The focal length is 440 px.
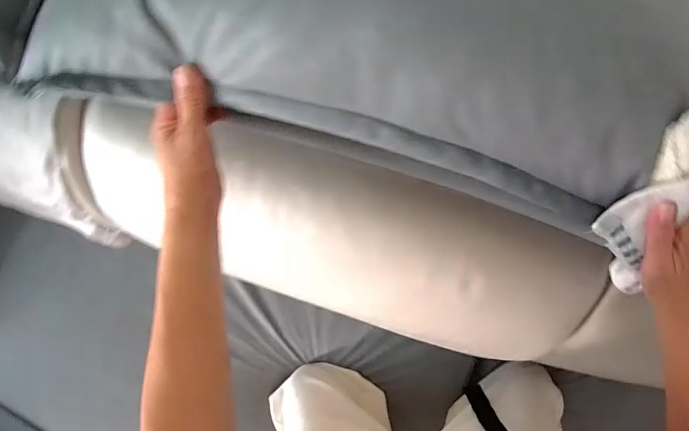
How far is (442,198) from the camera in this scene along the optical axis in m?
0.389

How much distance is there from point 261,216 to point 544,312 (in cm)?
32.9

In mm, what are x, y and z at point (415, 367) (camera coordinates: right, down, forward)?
(122, 262, 711)

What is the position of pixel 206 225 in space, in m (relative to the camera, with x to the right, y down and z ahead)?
(-0.108, 0.006, 0.329)

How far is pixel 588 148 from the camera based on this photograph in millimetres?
250

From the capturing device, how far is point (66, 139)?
17.32 inches

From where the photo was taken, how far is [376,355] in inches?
28.92

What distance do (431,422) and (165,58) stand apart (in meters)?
0.716

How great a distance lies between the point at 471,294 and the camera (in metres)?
0.436

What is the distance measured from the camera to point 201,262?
0.320 metres

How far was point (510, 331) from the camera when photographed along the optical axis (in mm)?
471

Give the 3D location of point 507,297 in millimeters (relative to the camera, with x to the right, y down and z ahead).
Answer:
(173, 85, 434)

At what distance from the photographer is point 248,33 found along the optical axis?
27.0 centimetres

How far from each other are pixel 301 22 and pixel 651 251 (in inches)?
11.23

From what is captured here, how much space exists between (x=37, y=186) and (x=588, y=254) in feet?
2.229

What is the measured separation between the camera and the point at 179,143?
313 mm
